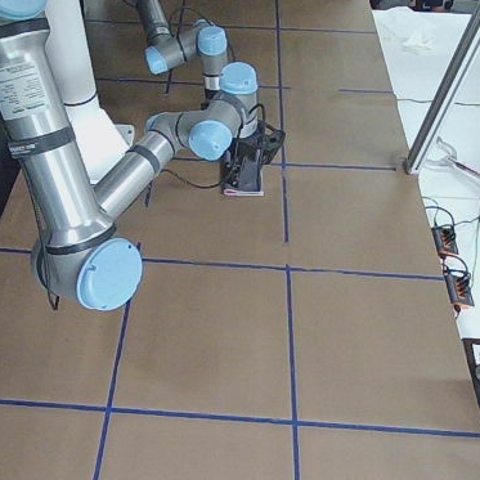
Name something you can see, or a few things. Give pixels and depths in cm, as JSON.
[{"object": "aluminium frame post", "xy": [454, 84], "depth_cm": 118.5}]
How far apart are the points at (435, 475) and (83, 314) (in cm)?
83.8
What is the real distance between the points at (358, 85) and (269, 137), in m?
0.863
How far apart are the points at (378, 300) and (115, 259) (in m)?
0.742
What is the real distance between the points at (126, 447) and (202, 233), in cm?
59.4
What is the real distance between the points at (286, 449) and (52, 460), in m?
0.477
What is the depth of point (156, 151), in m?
0.969
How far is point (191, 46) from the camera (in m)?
1.358
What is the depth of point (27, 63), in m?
0.609
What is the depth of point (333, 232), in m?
1.307
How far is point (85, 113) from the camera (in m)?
1.305
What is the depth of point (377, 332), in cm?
112.7
